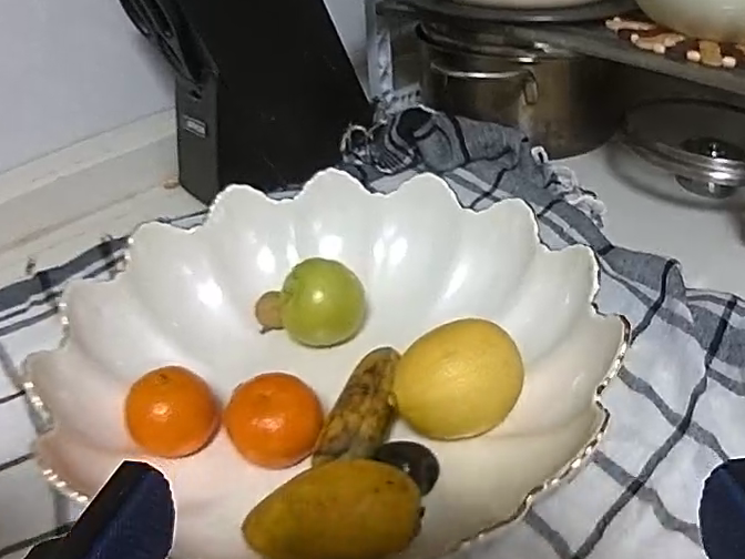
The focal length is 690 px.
Answer farther or closer: relative to the camera, which way must the green apple at (323, 302) move to reach the mango at (333, 515)?
closer

Relative to the lemon at (458, 377), tell me if the green apple at (323, 302) is right or left in the image.
left

Which direction, right or left, gets the white scalloped bowl at (426, 217) over to the black knife block at (261, 40)?
left

Is the green apple at (323, 302) too wide for the jaws at an opening of 8 cm?
no

